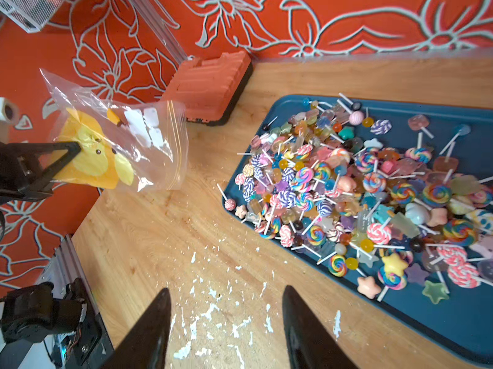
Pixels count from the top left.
If I wanted my jaws lined up with the blue tray at (466, 325), how far would I slide sideways in centimeters? -> right by 23.8 centimeters
wrist camera vertical offset from the gripper's centerline to the blue tray at (466, 325)
I need it in centimeters. -> down by 12.7 centimeters
What is the depth value of the blue tray at (466, 325) in centimeters? -> 20.7 centimeters
